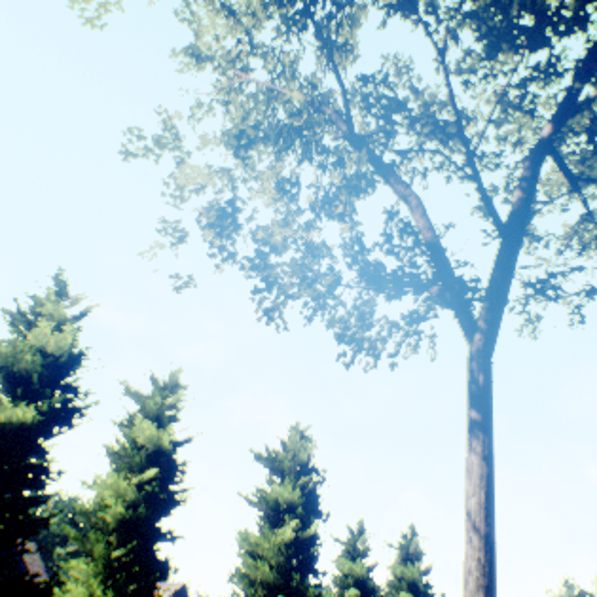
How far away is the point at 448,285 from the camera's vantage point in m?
12.8

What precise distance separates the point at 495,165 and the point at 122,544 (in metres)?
17.4

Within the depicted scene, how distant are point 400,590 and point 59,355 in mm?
30501

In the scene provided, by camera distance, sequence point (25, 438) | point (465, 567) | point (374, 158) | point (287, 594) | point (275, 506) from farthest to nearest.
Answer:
point (275, 506) → point (287, 594) → point (25, 438) → point (374, 158) → point (465, 567)

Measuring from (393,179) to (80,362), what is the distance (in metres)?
11.5

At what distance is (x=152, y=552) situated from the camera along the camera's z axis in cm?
2109

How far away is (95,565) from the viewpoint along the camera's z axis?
1958 cm

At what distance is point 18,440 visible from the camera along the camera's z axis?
1687 cm

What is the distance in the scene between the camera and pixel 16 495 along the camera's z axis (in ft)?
55.6

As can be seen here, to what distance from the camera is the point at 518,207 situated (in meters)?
12.8

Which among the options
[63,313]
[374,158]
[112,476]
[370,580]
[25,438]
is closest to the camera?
[374,158]

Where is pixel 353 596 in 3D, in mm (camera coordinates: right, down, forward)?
(3057, 16154, 33589)

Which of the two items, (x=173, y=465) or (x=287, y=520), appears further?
(x=287, y=520)

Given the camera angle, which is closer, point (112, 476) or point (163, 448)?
point (112, 476)

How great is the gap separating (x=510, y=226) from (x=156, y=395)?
15.7m

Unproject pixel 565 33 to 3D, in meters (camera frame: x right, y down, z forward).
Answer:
(5.72, -5.67, 12.60)

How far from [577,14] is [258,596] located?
2704cm

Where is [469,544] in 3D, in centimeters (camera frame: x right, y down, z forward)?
(289, 413, 1029)

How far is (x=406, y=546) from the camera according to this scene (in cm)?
4078

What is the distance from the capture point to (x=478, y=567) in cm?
1003

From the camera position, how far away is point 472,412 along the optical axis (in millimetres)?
11359

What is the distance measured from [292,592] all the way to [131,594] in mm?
9275

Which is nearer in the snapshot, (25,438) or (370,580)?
(25,438)
